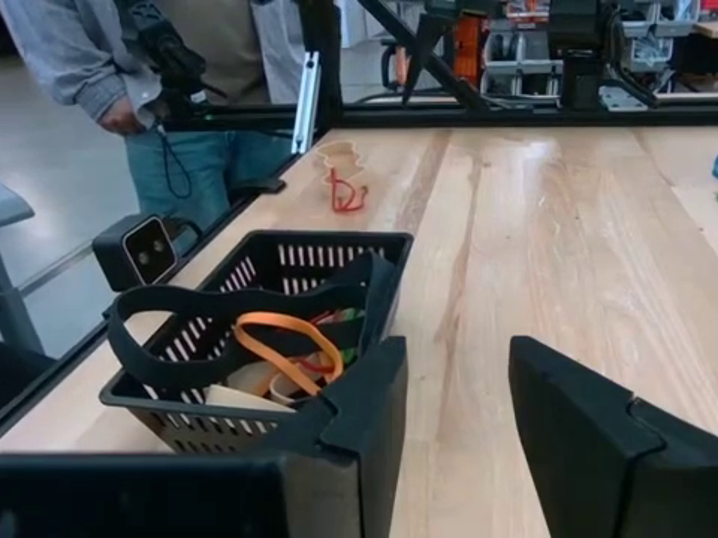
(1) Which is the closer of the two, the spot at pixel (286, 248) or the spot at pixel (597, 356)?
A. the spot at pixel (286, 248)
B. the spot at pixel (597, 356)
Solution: B.
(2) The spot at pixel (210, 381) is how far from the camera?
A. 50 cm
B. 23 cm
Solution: B.
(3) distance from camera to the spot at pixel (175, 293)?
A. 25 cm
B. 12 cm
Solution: A.
